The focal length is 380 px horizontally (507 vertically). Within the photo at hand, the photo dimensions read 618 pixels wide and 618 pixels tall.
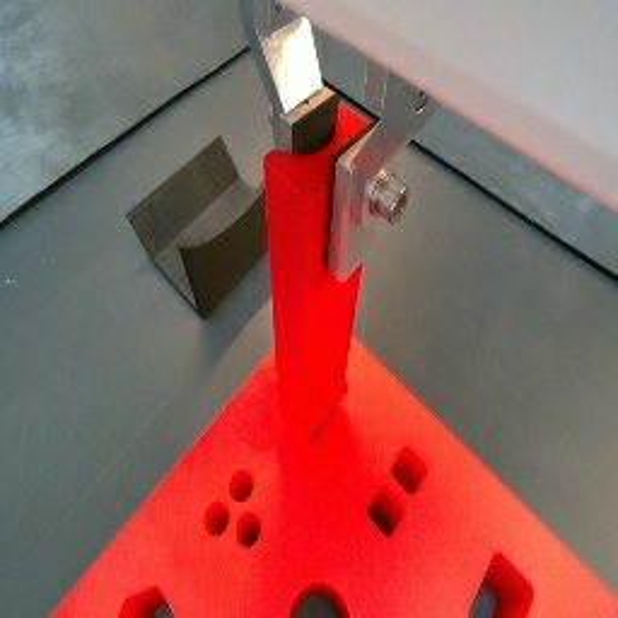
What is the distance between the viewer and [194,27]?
0.487m

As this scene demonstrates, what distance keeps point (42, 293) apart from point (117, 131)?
0.179m

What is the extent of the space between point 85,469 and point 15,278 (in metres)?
0.182

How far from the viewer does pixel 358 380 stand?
0.262m

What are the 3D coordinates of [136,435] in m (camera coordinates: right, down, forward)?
(-0.131, 0.074, 0.299)

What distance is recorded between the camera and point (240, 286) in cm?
36.1

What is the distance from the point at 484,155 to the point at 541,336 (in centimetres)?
16.1

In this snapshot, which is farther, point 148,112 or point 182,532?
point 148,112

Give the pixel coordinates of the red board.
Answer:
(336, 520)

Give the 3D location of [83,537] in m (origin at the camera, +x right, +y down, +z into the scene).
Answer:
(-0.156, 0.121, 0.267)

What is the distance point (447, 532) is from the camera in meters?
0.219

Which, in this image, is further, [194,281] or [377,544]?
[194,281]

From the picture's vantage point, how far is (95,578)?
212mm

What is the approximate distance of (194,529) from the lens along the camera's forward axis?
0.222 metres

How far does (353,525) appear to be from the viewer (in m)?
0.222

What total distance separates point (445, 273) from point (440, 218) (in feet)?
0.185

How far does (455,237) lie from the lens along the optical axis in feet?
1.257

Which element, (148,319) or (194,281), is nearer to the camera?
(194,281)
